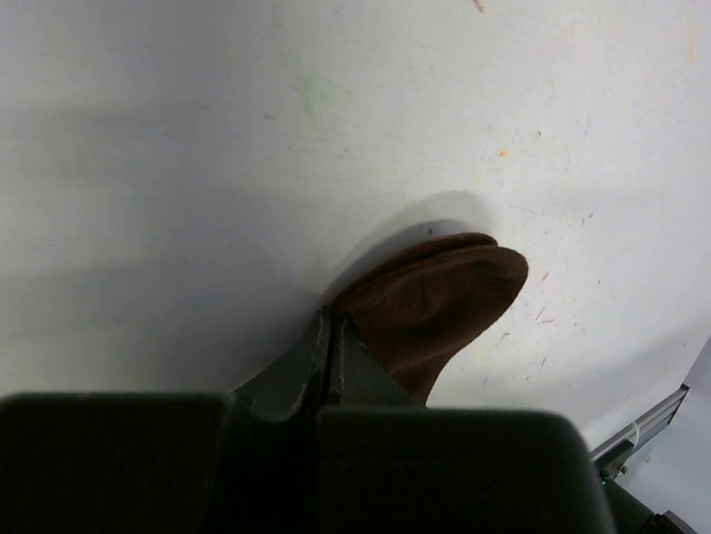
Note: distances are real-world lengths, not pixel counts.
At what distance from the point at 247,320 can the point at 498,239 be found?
0.118 metres

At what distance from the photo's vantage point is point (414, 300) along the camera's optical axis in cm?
16.8

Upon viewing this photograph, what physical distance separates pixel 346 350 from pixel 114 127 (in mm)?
72

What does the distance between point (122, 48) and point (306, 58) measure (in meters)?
0.043

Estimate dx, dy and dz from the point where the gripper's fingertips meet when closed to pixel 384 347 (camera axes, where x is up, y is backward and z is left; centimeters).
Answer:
(-1.3, -2.1, -1.8)

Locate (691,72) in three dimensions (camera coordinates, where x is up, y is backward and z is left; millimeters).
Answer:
(105, -230, -180)

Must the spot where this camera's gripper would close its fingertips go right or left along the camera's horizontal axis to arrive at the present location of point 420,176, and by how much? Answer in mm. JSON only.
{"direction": "right", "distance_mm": 29}

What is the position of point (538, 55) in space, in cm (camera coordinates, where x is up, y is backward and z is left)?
(7.9, -15.8, -6.8)

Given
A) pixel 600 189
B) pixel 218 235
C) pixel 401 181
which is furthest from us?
pixel 600 189

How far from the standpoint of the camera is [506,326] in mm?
234

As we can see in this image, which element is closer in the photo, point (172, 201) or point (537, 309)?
point (172, 201)

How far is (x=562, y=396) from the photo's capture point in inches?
13.31

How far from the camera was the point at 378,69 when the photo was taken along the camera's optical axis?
12.4 centimetres

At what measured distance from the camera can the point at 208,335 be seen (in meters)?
0.129

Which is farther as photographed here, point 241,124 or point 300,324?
point 300,324

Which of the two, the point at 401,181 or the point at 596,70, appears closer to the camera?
the point at 401,181

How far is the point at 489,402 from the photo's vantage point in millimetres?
264

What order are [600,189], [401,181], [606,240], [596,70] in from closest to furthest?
[401,181] → [596,70] → [600,189] → [606,240]

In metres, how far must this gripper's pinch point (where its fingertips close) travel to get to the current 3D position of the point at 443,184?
0.063

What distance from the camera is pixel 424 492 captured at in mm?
30

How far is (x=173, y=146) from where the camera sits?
0.102 m

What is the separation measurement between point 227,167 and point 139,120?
0.075ft

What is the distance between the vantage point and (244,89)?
0.105 metres

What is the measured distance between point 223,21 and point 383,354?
12.3cm

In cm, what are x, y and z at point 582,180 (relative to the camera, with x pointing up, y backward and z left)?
(4.4, -21.4, -11.4)

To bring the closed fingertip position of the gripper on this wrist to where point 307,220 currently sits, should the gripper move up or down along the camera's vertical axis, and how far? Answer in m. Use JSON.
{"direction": "up", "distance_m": 0.032}
